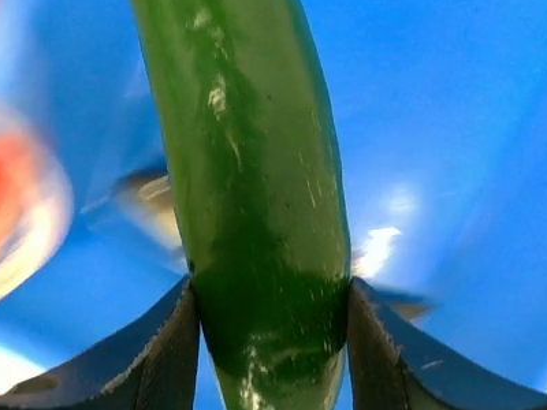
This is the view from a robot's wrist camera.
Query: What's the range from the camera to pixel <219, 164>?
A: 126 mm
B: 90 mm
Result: A
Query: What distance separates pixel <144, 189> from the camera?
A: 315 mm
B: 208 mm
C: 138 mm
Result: A
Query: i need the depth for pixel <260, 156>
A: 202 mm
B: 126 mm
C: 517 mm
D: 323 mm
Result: B
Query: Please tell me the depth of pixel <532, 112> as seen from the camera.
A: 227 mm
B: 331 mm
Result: B
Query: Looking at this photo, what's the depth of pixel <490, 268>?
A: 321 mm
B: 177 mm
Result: A
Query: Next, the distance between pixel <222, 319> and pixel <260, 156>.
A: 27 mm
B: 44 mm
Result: B
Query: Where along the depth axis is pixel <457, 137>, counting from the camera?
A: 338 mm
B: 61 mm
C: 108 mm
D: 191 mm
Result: A
